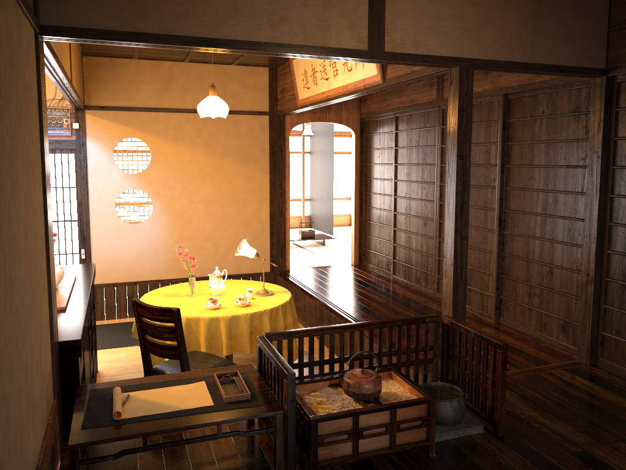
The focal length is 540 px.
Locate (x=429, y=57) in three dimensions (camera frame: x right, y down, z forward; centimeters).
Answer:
(68, -94, 316)

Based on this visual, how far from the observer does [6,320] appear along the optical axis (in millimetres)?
1575

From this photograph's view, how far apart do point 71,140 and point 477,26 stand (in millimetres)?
4665

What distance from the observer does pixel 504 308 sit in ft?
15.7

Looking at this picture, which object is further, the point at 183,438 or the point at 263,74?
the point at 263,74

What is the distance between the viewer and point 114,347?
5469 millimetres

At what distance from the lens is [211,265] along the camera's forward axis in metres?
6.78

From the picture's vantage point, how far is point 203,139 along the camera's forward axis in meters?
6.59

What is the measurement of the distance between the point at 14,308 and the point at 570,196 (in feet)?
12.2

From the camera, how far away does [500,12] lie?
3302 mm

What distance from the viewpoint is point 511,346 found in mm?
4220

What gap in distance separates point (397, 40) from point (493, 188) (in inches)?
84.8

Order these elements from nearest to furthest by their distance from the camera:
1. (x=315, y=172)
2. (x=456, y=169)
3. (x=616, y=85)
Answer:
(x=456, y=169) < (x=616, y=85) < (x=315, y=172)

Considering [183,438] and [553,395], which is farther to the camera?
[553,395]

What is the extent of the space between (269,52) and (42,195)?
51.9 inches

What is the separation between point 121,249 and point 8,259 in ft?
16.2

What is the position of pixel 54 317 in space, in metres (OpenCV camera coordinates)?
(-1.23, 0.47, 2.58)

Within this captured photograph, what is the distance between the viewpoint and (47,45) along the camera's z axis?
2717 mm

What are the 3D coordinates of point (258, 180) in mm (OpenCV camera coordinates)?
(-694, -487, 6874)

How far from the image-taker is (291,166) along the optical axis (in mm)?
15788

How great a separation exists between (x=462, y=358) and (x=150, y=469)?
177 centimetres

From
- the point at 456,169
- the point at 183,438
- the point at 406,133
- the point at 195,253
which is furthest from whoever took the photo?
the point at 195,253

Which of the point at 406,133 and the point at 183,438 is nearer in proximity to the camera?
the point at 183,438
